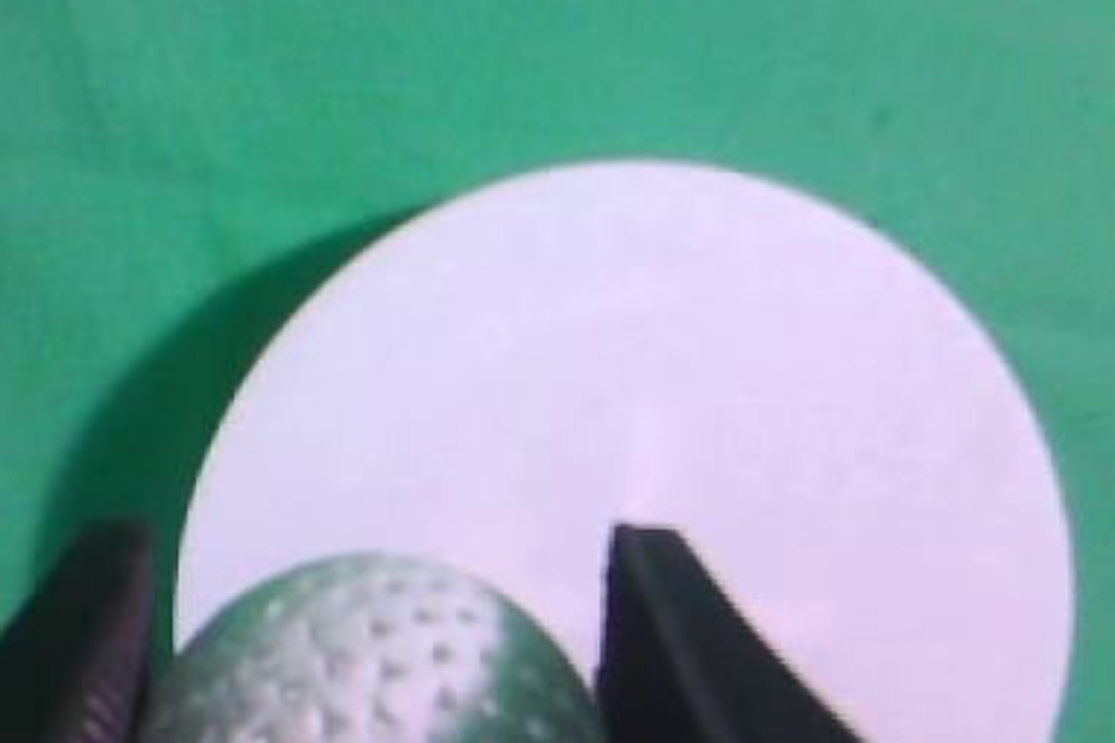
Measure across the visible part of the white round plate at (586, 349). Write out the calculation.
Physical size ≈ 10.8 cm
Edges: (263, 358), (1069, 557)
Apparent size = √((1069 - 263)² + (557 - 358)²) = 830 px
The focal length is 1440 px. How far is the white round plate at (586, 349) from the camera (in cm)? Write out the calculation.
Depth = focal length · physical size / apparent size = 1440 · 10.8 / 830 = 18.7 cm
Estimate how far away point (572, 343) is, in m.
0.189
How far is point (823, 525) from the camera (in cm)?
19.0
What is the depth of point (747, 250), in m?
0.188
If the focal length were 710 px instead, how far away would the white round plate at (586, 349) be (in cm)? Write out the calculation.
Depth = focal length · physical size / apparent size = 710 · 10.8 / 830 = 9.2 cm
